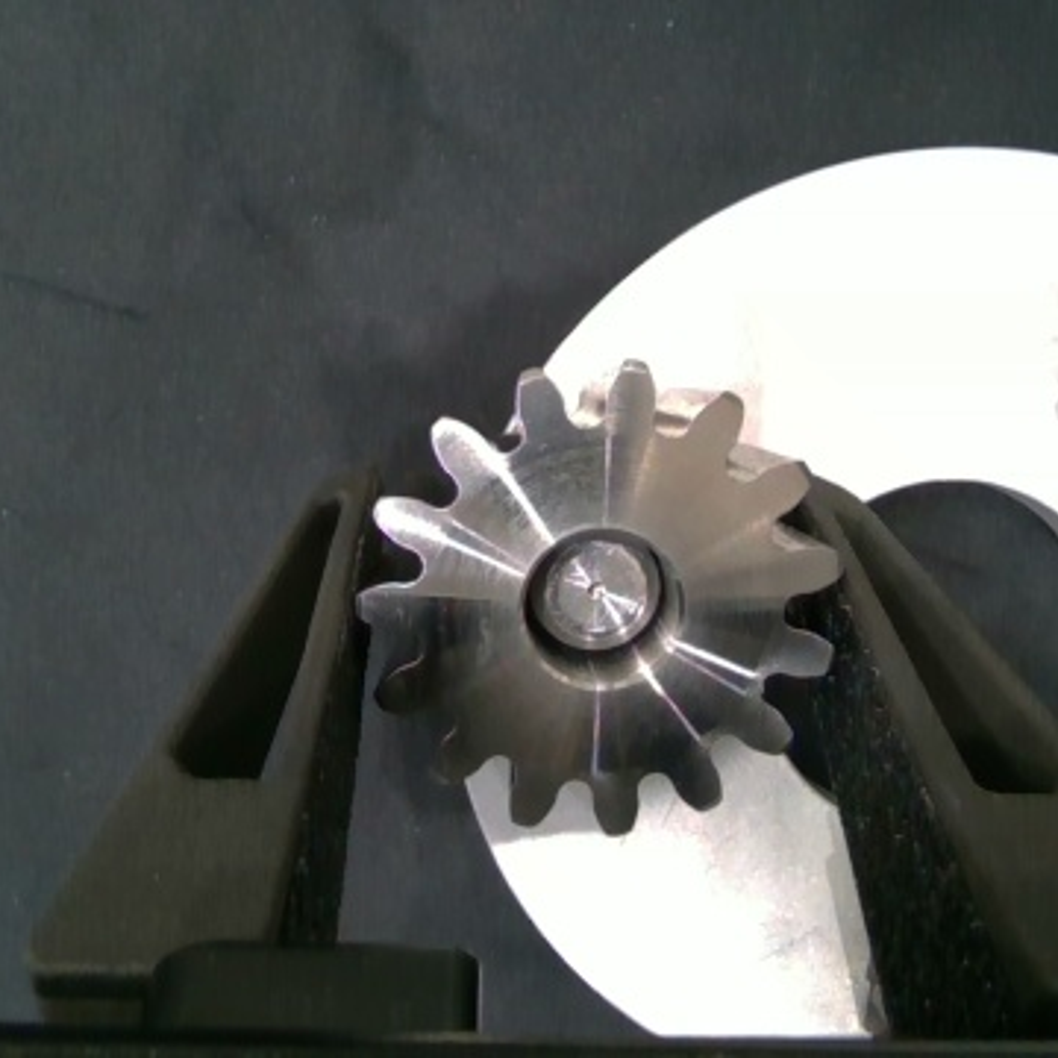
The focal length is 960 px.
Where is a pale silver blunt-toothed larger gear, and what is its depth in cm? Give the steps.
Location: (589, 630)
Endpoints: (449, 420), (721, 733)
Apparent size = √((721 − 449)² + (733 − 420)²) = 415 px
True size ≈ 4.3 cm
Depth = focal length × true size / apparent size = 960 × 4.3 / 415 = 9.9 cm
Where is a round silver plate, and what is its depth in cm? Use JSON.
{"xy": [894, 298], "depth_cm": 12.3}
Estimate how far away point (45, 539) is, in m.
0.135
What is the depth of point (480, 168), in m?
0.130
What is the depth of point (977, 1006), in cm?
7.1
